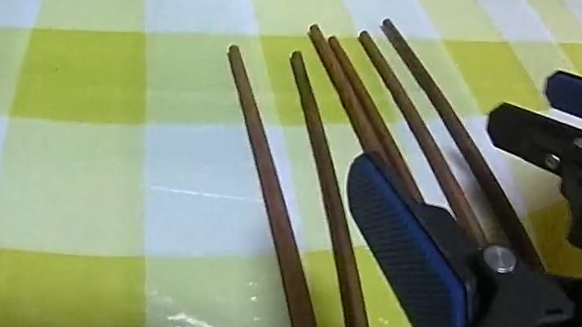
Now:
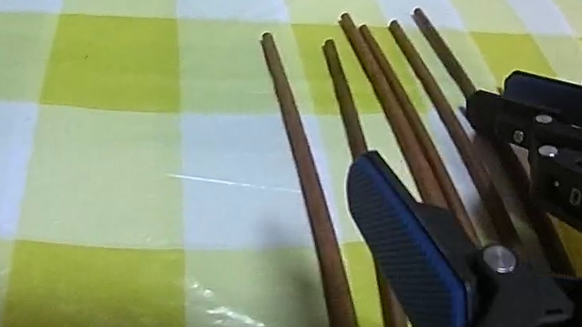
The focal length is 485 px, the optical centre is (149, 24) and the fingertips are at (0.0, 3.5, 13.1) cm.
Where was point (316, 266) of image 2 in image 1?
[277, 275]
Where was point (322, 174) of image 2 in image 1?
[285, 184]
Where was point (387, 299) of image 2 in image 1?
[352, 310]
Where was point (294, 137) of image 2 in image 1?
[257, 148]
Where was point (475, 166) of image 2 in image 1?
[444, 175]
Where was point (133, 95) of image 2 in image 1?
[102, 107]
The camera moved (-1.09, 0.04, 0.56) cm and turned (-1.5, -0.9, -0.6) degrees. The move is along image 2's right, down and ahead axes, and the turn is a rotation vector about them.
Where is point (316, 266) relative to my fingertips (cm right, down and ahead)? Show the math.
Match in image 1: (277, 275)
Lens distortion: too large to triangulate
Depth: about 14.2 cm
Right of the camera: about 5.6 cm
Down from the camera: about 8.2 cm
From the fingertips = (right, down, depth) - fingertips = (5.6, 8.2, 14.2) - (0.0, 3.5, 13.1) = (5.6, 4.7, 1.1) cm
Is that point where the fingertips would close? no
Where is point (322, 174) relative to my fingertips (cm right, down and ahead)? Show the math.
Match in image 1: (285, 184)
Lens distortion: too large to triangulate
Depth: about 17.0 cm
Right of the camera: about 6.6 cm
Down from the camera: about 5.7 cm
From the fingertips = (right, down, depth) - fingertips = (6.6, 5.7, 17.0) - (0.0, 3.5, 13.1) = (6.6, 2.2, 3.9) cm
Is that point where the fingertips would close? no
